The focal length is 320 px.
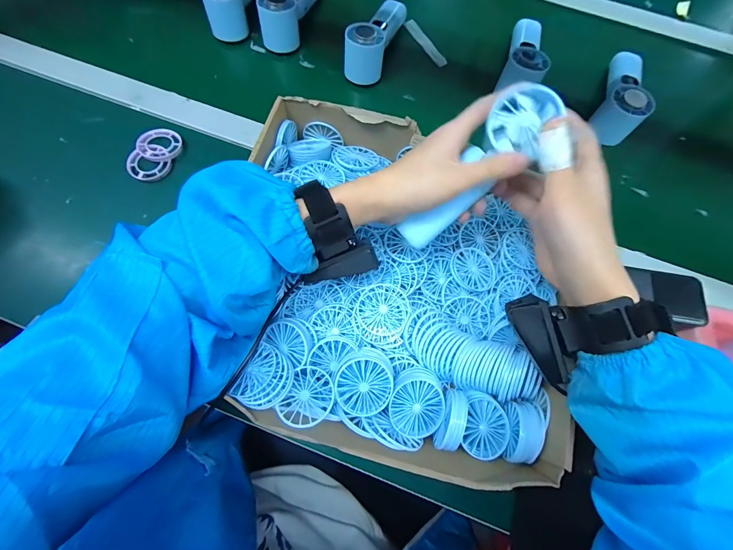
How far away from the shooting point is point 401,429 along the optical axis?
11.27 inches

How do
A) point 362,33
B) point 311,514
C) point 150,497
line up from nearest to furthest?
1. point 150,497
2. point 311,514
3. point 362,33

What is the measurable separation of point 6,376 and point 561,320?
0.369 metres

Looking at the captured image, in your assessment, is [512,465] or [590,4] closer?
[512,465]

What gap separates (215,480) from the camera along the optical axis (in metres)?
0.280

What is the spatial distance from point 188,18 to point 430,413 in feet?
2.612

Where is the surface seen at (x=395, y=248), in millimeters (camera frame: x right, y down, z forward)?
(32, -29, 356)

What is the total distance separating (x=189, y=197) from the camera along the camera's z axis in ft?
0.762

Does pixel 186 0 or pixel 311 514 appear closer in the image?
pixel 311 514

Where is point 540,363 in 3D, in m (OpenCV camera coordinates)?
(0.143, 0.072, 0.266)

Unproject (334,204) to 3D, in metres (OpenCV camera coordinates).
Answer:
(-0.025, -0.055, 0.255)

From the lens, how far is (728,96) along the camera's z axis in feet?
1.859

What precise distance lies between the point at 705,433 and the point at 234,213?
33.1 centimetres

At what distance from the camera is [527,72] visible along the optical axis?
1.405ft

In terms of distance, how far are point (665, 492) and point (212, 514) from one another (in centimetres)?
30.5

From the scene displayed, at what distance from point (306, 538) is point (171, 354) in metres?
0.251

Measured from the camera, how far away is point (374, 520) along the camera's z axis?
1.291 feet

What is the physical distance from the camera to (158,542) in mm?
190

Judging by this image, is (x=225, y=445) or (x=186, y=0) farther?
(x=186, y=0)

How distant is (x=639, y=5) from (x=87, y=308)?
86.2 centimetres

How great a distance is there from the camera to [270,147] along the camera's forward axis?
0.349m

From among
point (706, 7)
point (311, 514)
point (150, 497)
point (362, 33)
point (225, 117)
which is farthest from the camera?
point (706, 7)

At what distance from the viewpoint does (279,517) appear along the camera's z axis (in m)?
0.332
